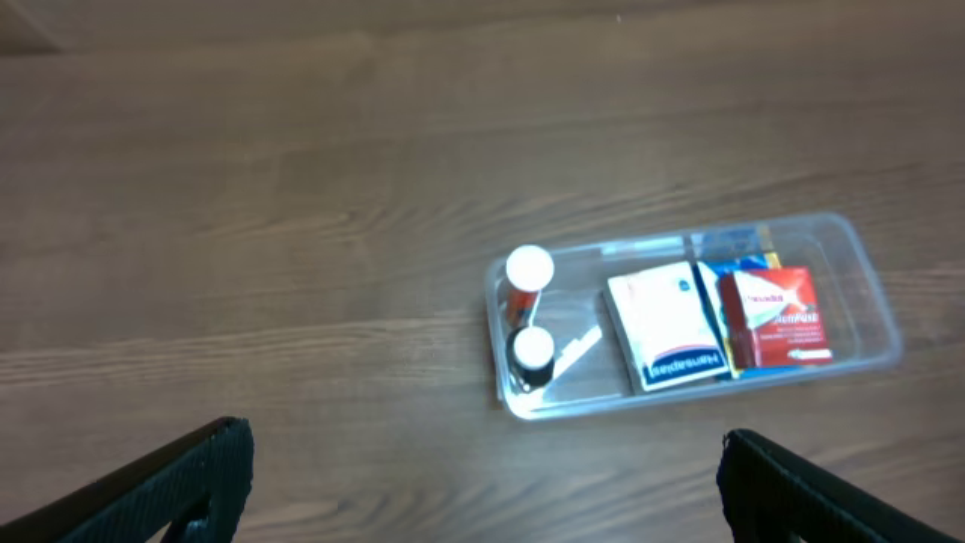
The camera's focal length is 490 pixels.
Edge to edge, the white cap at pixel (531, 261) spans 3.4 centimeters.
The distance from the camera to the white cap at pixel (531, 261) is 36.0 centimeters.
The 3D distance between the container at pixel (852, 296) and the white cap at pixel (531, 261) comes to 32.0 centimeters.
